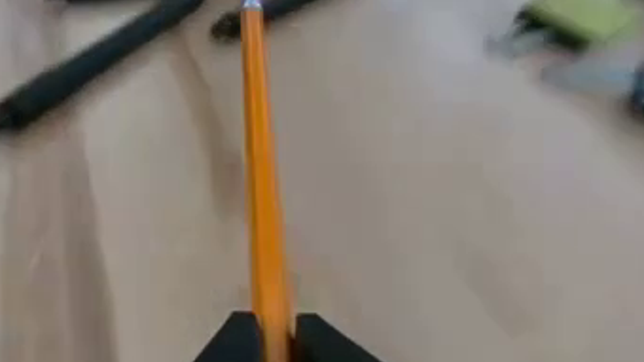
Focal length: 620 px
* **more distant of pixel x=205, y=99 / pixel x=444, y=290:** Pixel x=205, y=99
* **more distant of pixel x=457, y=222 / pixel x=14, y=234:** Pixel x=457, y=222
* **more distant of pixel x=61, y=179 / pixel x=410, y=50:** Pixel x=410, y=50
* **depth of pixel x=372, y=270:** 17 cm
